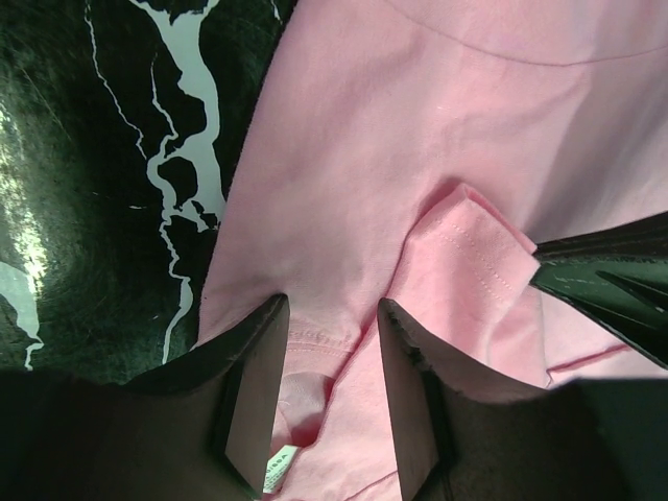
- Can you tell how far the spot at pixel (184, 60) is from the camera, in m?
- 0.101 m.
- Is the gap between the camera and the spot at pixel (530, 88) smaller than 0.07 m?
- No.
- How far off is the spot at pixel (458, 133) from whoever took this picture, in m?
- 0.149 m.
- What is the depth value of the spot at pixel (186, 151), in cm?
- 11.2 cm.
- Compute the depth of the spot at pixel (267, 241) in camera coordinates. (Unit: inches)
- 5.3 in.
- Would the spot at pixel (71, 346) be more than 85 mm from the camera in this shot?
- Yes.
